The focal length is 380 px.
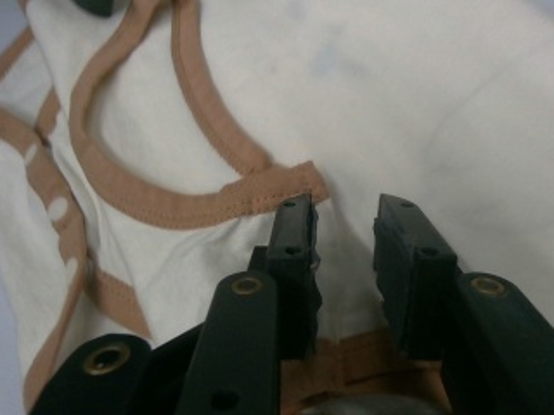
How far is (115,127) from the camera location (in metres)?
0.148

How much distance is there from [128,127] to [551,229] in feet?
0.471

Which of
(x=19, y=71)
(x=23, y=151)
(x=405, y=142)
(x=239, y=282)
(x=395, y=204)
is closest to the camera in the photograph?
(x=239, y=282)

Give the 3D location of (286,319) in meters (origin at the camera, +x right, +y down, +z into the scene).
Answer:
(0.002, 0.022, 0.073)

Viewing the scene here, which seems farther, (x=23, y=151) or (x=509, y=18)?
(x=23, y=151)

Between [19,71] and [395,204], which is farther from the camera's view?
[19,71]

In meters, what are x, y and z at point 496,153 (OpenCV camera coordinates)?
(0.070, -0.017, 0.114)

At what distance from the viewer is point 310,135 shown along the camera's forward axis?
0.119m

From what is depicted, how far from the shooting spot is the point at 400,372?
83mm

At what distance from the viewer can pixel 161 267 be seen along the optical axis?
4.08 inches

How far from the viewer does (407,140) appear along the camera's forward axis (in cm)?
12.2

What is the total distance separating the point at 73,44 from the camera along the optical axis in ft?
0.559

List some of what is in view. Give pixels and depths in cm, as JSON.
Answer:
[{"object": "binding", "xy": [201, 203], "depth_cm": 11.1}]

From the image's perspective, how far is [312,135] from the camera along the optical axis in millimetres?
119

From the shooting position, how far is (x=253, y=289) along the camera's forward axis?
2.63 inches

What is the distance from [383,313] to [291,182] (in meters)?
0.043

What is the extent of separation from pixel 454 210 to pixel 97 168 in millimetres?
114

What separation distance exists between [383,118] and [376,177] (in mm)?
31
